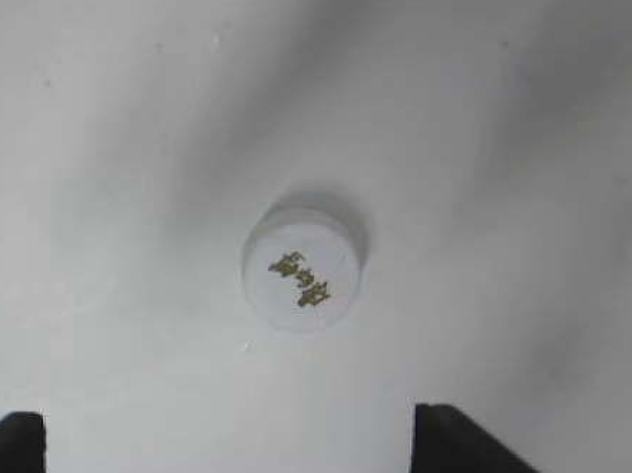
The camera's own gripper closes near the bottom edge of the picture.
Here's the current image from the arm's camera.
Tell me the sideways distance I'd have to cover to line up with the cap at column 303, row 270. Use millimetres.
Right by 18 mm.
